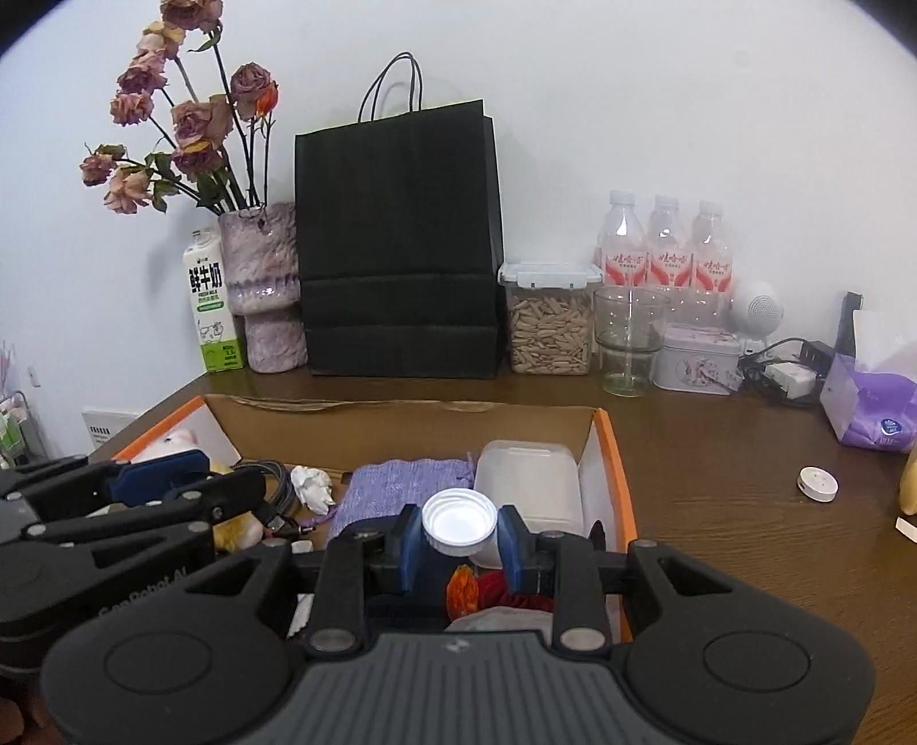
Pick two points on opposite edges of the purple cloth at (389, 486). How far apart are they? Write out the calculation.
Real size ≈ 9.9 cm
Opposite edges: (338, 505), (472, 458)
Size in the image = sqrt((472 - 338)^2 + (505 - 458)^2) = 142 px
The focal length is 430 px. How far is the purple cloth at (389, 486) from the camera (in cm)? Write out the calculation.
Depth = focal length * real size / size in the image = 430 * 9.9 / 142 = 30.0 cm
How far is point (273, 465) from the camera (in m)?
0.315
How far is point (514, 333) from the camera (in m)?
0.490
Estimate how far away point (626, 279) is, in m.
0.470
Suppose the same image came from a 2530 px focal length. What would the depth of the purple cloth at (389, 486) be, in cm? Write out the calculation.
Depth = focal length * real size / size in the image = 2530 * 9.9 / 142 = 176.4 cm
